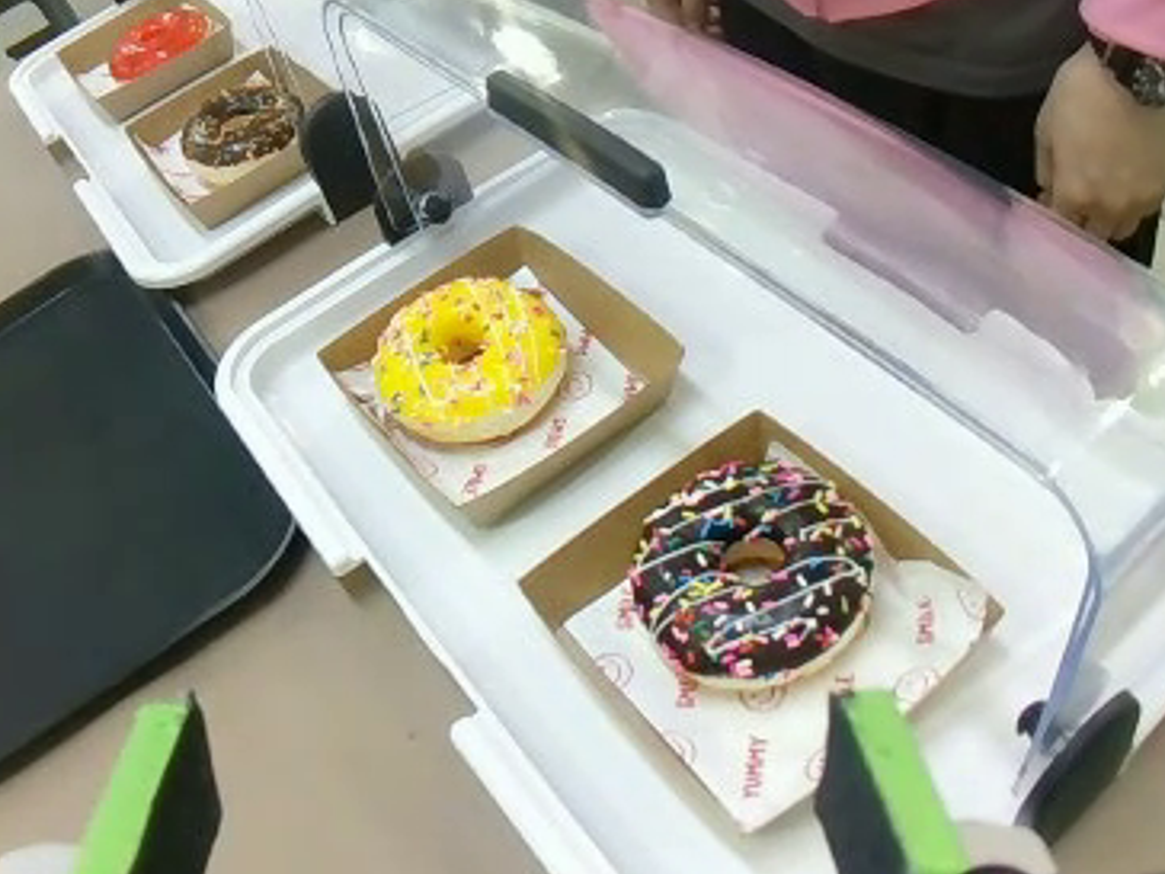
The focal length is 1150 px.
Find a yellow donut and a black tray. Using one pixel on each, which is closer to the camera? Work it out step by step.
Yellow donut: pixel (465, 369), depth ≈ 54.5 cm
Black tray: pixel (46, 507), depth ≈ 61.0 cm
Compare the depths: 54.5 < 61.0
Closer to the camera: yellow donut
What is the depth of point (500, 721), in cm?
44.0
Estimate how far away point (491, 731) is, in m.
0.417
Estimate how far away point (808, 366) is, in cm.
52.5
